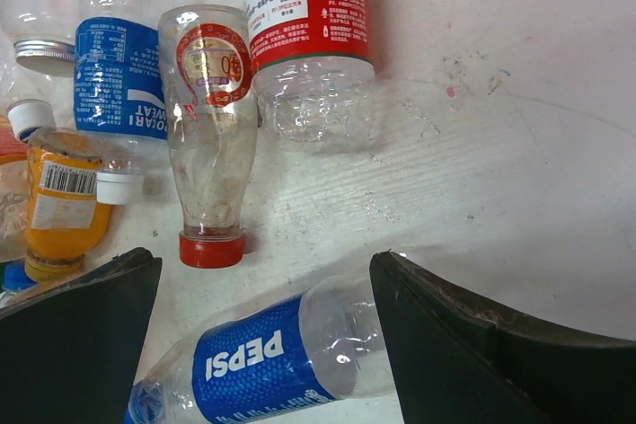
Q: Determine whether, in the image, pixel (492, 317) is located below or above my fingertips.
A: below
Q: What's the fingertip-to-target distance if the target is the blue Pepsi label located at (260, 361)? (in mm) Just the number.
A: 71
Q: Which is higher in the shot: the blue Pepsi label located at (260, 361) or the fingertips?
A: the fingertips
